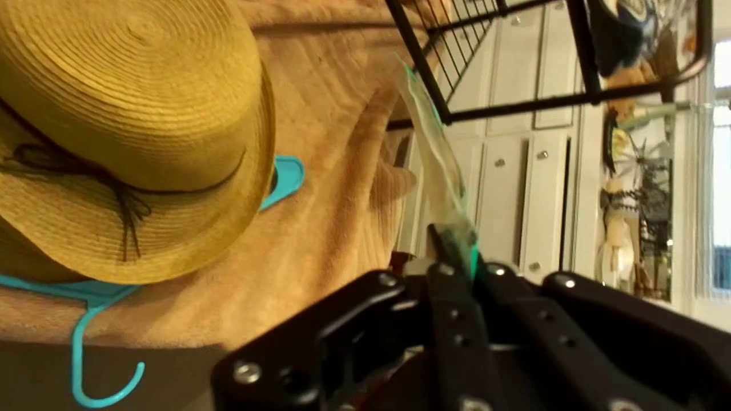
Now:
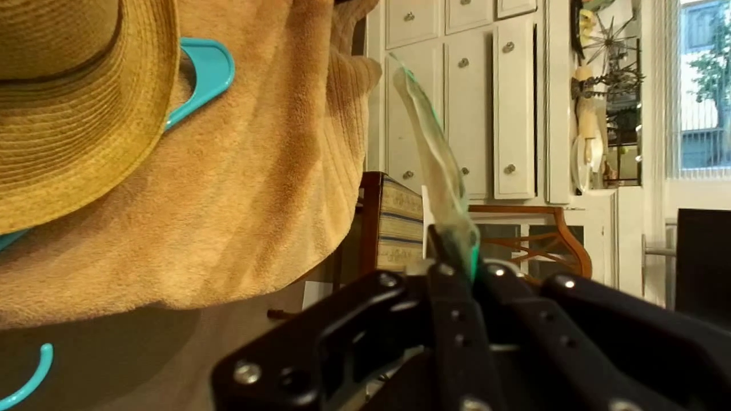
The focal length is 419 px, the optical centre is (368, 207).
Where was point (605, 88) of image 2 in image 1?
[634, 202]
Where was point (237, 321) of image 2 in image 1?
hidden
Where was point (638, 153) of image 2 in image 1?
[669, 267]
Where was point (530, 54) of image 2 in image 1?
[563, 163]
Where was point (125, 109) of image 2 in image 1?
[230, 204]
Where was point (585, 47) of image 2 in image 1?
[616, 161]
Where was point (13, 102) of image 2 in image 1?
[174, 201]
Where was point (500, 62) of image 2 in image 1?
[534, 167]
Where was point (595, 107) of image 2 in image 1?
[624, 218]
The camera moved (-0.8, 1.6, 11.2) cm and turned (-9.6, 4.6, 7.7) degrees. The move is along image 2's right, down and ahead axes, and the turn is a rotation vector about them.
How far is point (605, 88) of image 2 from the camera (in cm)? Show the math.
Same point in image 1: (634, 202)
Lens distortion: small
Corrected for the turn = (634, 202) rotated by (9.6, -4.6, -7.7) degrees = (587, 100)
Shift in x = 587 - 605 = -18 px
Pixels from centre = 587 - 368 = 219 px
Depth = (focal length * move right - pixels from centre * move ahead) / shift = (419 * (-0.8) - 219 * 11.2) / (-18) = (-335.2 - 2452.8) / (-18) = -2788 / (-18) = 154.9 cm
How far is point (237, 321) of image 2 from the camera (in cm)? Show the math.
Same point in image 1: hidden, so can't triangulate
Estimated depth: about 130.5 cm
